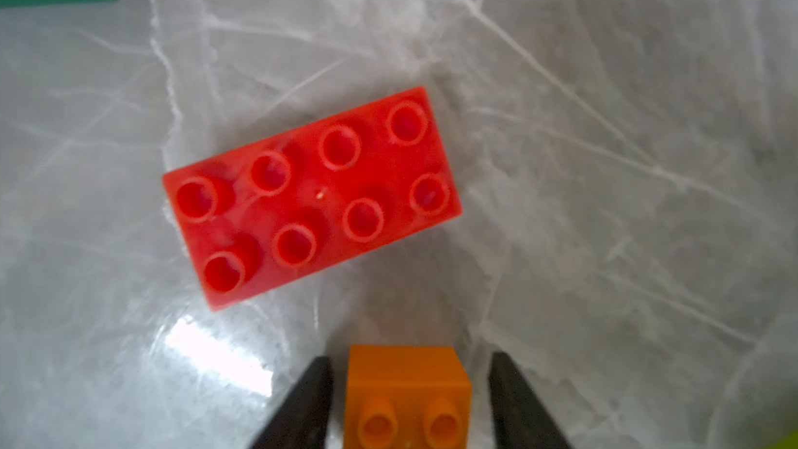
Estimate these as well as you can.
> To keep away from the red brick near 311,197, should the gripper head left or head right?
Right.
> In camera terms, the target is the red brick near 311,197: what left/right, up/down and forward/back move should the orange brick near 408,413 make to get there?
Left 0.023 m, up 0.050 m, back 0.004 m.
